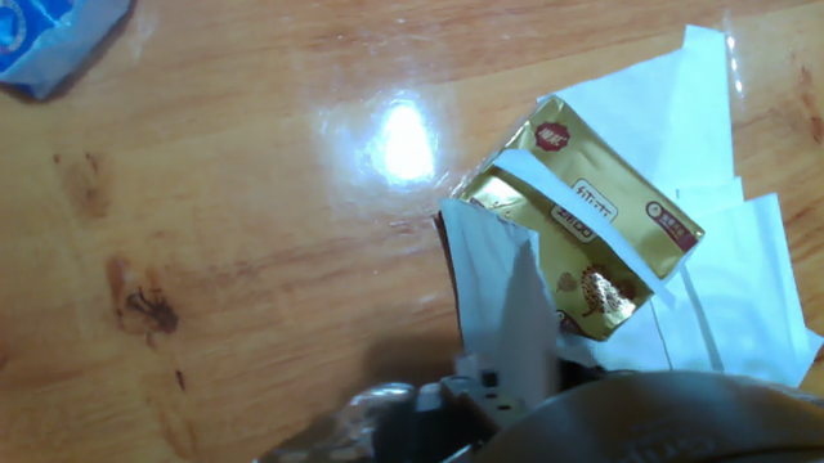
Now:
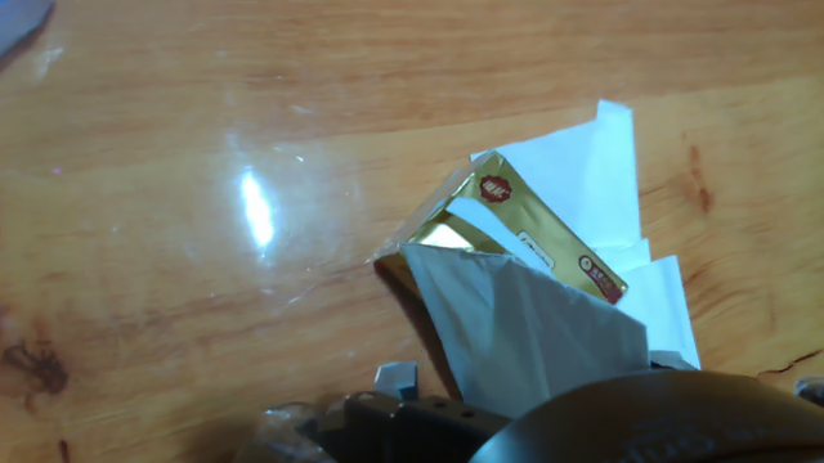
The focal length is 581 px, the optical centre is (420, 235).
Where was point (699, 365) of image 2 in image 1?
[799, 313]
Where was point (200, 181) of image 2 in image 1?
[275, 144]
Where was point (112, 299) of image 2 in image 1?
[209, 252]
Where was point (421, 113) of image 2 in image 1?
[484, 59]
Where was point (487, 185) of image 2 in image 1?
[543, 133]
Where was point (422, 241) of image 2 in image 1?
[474, 194]
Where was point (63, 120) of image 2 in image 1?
[156, 95]
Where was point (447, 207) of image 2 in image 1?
[495, 161]
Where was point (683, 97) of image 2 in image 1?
[791, 12]
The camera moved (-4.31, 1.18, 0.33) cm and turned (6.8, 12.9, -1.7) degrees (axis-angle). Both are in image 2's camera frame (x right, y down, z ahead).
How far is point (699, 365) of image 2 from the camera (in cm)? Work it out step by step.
In image 1: (799, 313)
Lens distortion: small
With the camera's turn undone = (799, 313) rotated by (-6.8, -12.9, 1.7) degrees = (637, 381)
Shift in x = 637 - 699 = -62 px
Pixels from centre = 637 - 420 = 217 px
Depth = (focal length * move right - pixels from centre * move ahead) / shift = (581 * (-4.31) - 217 * 0.33) / (-62) = (-2504.11 - 71.61) / (-62) = -2575.72 / (-62) = 41.5 cm
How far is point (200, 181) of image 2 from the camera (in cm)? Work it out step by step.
In image 1: (275, 144)
Lens distortion: small
With the camera's turn undone = (275, 144) rotated by (-6.8, -12.9, 1.7) degrees = (130, 203)
Shift in x = 130 - 200 = -70 px
Pixels from centre = 130 - 420 = -290 px
Depth = (focal length * move right - pixels from centre * move ahead) / shift = (581 * (-4.31) - (-290) * 0.33) / (-70) = (-2504.11 - (-95.7)) / (-70) = -2408.41 / (-70) = 34.4 cm
